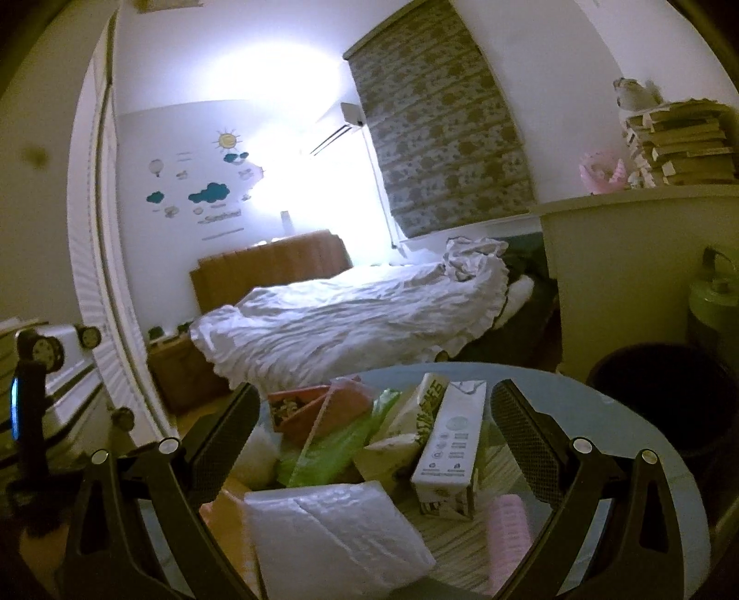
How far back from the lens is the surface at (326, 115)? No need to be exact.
about 2.37 m
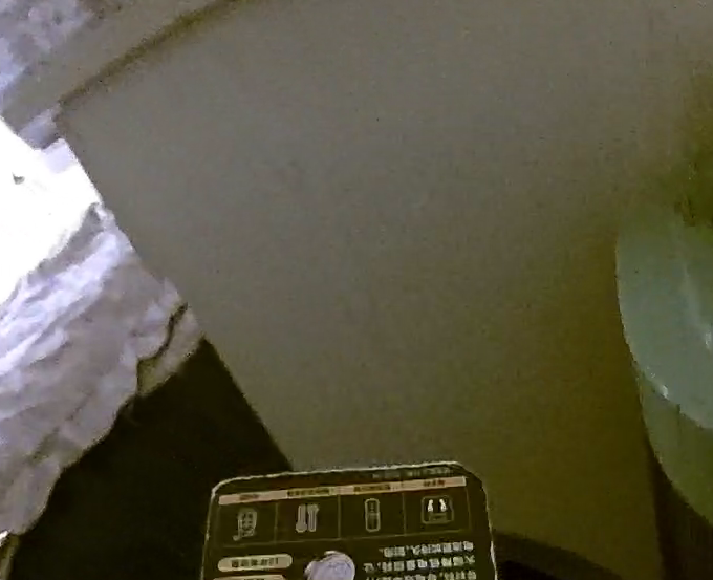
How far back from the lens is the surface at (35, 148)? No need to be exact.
about 2.03 m
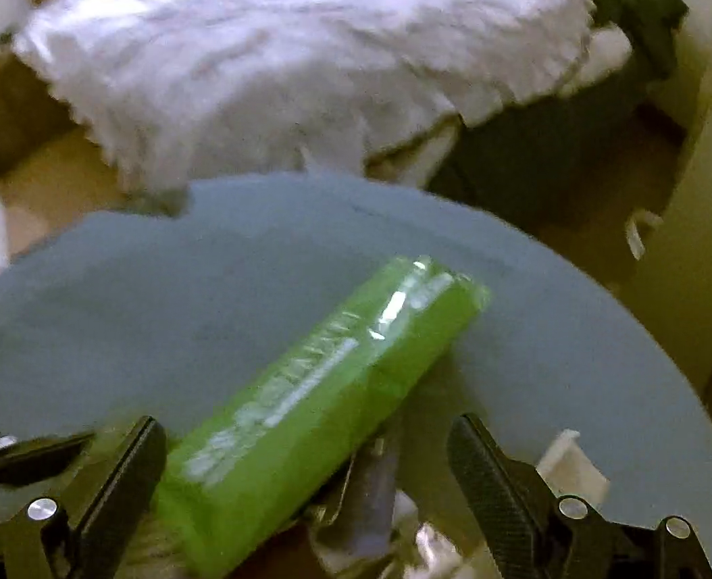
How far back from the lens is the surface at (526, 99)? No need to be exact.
about 0.59 m
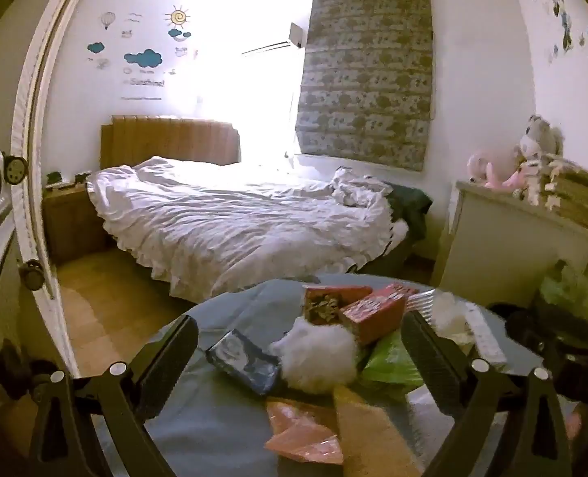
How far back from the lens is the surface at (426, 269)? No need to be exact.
about 1.71 m
